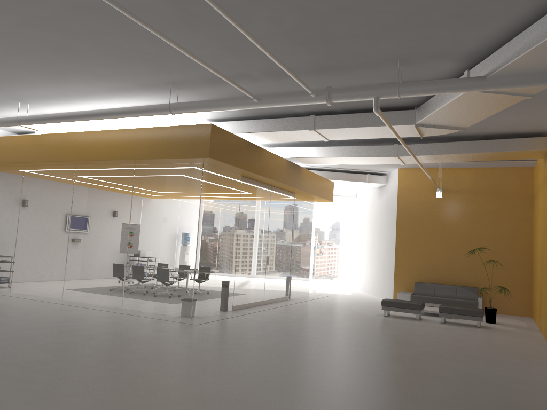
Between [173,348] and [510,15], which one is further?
[173,348]

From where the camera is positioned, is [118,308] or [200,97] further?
[118,308]

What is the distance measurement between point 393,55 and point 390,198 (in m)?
10.2

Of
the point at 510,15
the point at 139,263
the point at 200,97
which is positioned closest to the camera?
the point at 510,15

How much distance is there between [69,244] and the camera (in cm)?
1154

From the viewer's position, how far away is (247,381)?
18.4 feet

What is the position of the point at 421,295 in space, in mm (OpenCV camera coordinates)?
(4466, 2737, 14322)

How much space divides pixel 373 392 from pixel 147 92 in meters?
6.95

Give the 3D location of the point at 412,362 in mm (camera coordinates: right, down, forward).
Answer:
(2097, 2379, 7139)

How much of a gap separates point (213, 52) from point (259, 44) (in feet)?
5.55

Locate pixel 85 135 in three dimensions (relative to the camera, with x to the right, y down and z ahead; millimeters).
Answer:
(-4342, -1600, 10954)

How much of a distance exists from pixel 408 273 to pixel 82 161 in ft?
34.4

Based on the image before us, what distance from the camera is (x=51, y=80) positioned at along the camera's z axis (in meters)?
9.09

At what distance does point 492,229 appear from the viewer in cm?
1463

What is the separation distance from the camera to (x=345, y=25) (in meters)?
6.11

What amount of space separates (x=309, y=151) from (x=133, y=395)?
8932mm

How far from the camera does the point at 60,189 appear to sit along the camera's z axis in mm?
11860

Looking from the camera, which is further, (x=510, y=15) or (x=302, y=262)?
(x=302, y=262)

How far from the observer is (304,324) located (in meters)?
10.1

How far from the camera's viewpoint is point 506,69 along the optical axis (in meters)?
6.20

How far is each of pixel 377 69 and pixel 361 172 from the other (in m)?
9.98

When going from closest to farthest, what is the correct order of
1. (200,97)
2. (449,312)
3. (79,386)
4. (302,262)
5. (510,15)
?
(79,386) → (510,15) → (200,97) → (449,312) → (302,262)

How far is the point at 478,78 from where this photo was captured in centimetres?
658
